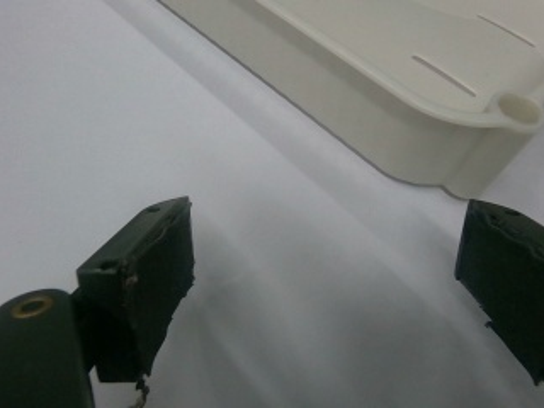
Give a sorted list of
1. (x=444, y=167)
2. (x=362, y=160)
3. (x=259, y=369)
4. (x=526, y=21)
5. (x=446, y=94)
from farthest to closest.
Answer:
(x=526, y=21)
(x=446, y=94)
(x=362, y=160)
(x=444, y=167)
(x=259, y=369)

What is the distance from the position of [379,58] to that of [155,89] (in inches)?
4.28

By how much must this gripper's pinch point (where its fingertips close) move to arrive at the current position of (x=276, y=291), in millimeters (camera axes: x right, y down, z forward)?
(-12, 21, 3)

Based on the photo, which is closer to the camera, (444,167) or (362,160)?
(444,167)

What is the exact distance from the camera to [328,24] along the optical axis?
0.195 meters

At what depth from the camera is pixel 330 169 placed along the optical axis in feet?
0.466

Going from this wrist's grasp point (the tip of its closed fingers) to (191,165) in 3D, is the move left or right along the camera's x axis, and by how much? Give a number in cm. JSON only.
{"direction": "left", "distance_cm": 4.4}

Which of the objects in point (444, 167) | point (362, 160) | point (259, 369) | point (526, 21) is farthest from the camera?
point (526, 21)

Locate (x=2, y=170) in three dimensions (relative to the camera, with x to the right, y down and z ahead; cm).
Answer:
(-9.4, -1.2, 13.3)

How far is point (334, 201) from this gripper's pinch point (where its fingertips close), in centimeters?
2.5

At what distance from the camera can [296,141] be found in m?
0.149

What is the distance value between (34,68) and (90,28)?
1.38 inches

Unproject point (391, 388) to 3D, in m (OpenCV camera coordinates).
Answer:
(0.034, 0.052, 0.101)

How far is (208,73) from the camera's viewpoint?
16.7 cm

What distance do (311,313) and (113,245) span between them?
65 millimetres

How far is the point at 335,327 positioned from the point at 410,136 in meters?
0.065

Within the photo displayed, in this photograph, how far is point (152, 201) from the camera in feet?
0.427

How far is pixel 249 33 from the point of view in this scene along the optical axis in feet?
0.490

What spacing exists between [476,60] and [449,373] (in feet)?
0.521

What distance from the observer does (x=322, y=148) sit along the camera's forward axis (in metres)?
0.148

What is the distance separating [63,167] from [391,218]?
0.119 metres

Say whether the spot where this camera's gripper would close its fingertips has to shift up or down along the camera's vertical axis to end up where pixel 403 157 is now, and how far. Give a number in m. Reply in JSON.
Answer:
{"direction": "up", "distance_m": 0.023}

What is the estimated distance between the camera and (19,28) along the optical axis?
177 mm

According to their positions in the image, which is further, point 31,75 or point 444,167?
point 31,75

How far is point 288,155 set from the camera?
0.145 metres

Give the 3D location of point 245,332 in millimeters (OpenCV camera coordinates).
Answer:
(-8, 37, 108)
